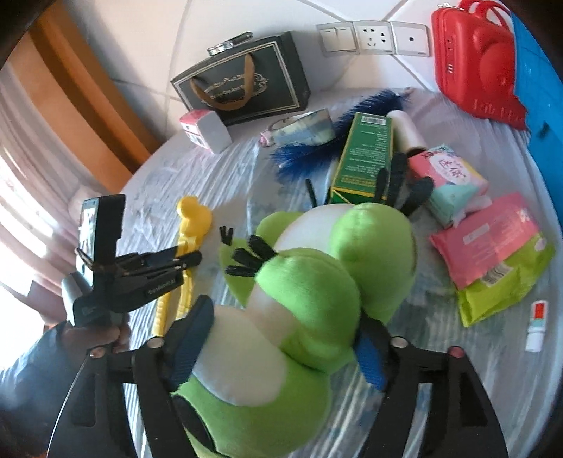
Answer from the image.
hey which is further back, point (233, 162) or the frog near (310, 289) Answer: Point (233, 162)
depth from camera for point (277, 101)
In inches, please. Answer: Roughly 15.2 in
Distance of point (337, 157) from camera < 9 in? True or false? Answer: False
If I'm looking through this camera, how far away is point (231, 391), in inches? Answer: Roughly 3.0 in
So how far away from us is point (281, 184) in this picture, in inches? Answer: Roughly 11.5 in
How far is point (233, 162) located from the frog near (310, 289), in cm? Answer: Roughly 33.1 cm
